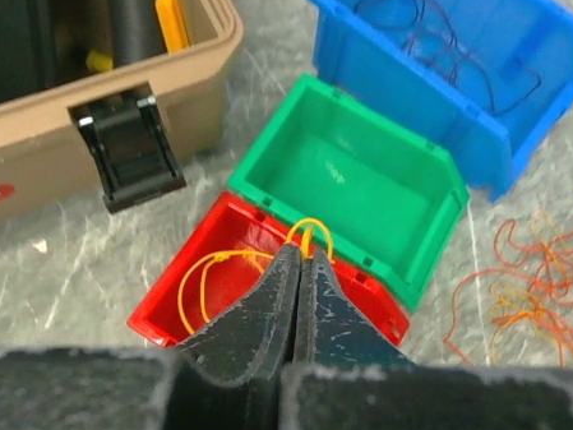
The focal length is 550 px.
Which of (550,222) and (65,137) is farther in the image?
(550,222)

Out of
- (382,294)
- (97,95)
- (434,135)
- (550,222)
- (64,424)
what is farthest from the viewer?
(550,222)

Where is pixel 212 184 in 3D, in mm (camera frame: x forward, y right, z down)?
(509, -66, -28)

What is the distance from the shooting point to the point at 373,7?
560 mm

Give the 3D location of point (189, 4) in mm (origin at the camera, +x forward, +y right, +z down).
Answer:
(404, -70, -155)

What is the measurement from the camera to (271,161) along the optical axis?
1.570 feet

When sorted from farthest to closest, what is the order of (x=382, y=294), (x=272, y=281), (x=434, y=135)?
(x=434, y=135) > (x=382, y=294) > (x=272, y=281)

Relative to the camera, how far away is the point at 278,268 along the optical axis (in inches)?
4.88

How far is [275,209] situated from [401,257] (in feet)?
0.460

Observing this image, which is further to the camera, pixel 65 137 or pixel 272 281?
pixel 65 137

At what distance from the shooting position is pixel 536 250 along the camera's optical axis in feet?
1.662

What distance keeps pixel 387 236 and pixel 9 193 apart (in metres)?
0.312

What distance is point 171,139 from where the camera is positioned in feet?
1.471

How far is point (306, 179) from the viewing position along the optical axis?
1.685 feet

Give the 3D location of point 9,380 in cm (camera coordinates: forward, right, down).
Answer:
(3.5, -1.7, 1.0)

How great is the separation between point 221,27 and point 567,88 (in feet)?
1.111

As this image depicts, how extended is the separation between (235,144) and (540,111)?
11.66 inches

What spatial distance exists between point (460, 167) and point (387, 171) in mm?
67

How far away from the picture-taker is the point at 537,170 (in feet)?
1.750

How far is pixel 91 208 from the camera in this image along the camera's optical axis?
0.496m

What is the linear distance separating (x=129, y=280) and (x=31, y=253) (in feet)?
0.280

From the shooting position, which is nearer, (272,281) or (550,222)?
(272,281)

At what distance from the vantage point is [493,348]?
0.476 meters
